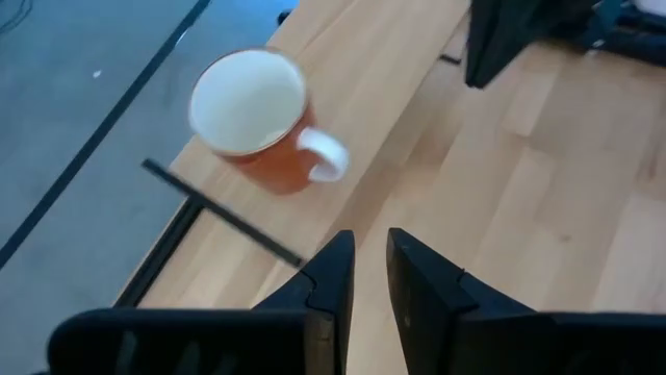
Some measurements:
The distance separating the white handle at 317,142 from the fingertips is 0.152 meters.
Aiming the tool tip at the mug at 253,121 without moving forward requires 0.069 meters to the left and 0.020 meters up.
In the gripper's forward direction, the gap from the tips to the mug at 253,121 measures 0.145 meters.
